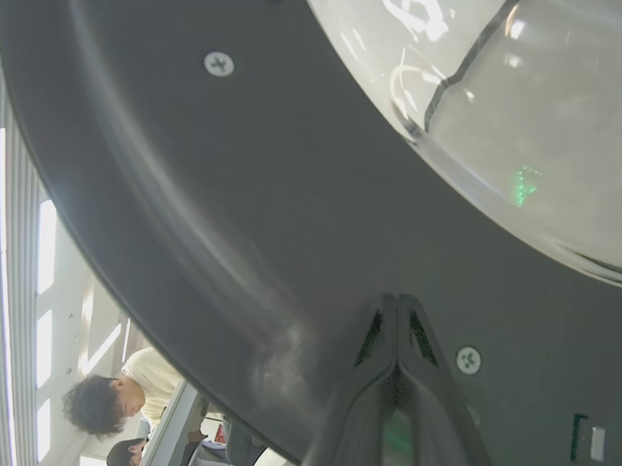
Seen from the camera, the surface at <223, 350> lies at a depth of 8.8 cm.
Checking the surface at <525, 236> against the surface at <335, 332>, the one with less depth is the surface at <335, 332>.
Relative to the camera, the surface at <441, 312> sits at a depth of 9.6 cm.
distance from the surface at <335, 332> to the surface at <606, 436> is roughly 8.0 cm
